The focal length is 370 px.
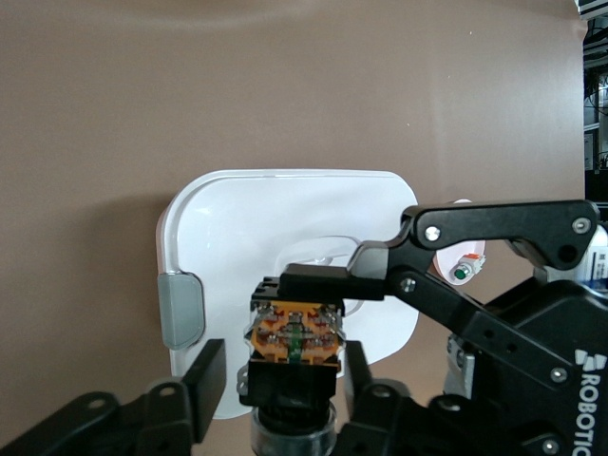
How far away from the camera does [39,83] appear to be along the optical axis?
1.216 ft

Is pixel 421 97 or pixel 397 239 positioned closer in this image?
pixel 397 239

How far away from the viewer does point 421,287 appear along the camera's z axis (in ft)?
0.541

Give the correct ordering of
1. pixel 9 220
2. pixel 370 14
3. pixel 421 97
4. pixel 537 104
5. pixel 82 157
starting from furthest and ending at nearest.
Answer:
1. pixel 537 104
2. pixel 421 97
3. pixel 370 14
4. pixel 82 157
5. pixel 9 220

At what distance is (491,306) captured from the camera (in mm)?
170

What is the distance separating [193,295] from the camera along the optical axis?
0.316 metres

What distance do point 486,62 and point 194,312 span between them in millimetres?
855

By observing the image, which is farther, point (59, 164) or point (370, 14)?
point (370, 14)

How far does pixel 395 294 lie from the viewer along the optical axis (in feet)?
0.553

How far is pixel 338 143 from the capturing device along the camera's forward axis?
598 millimetres

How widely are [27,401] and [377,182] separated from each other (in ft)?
1.479

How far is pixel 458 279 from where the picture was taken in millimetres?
807

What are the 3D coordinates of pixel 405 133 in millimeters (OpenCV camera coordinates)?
(184, -185, 690)

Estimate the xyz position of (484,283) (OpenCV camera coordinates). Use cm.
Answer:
(43.1, 12.5, 89.1)

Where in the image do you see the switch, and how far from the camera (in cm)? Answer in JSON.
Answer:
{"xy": [295, 344], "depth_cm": 15.3}

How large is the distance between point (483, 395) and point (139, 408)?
132 millimetres

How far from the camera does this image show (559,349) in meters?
0.145

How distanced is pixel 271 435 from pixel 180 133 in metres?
0.391
